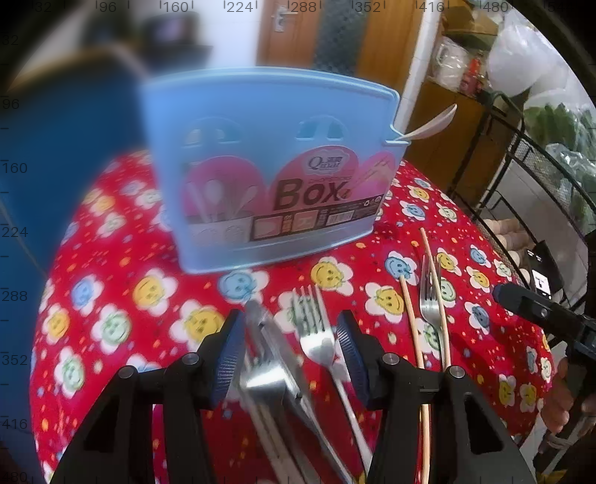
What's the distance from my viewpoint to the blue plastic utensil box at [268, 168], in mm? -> 122
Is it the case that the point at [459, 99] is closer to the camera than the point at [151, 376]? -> No
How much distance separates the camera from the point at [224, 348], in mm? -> 87
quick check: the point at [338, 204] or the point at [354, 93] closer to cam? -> point at [354, 93]
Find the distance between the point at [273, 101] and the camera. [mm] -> 94
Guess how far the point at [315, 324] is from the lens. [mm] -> 159
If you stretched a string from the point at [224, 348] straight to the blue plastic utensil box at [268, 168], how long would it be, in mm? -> 96
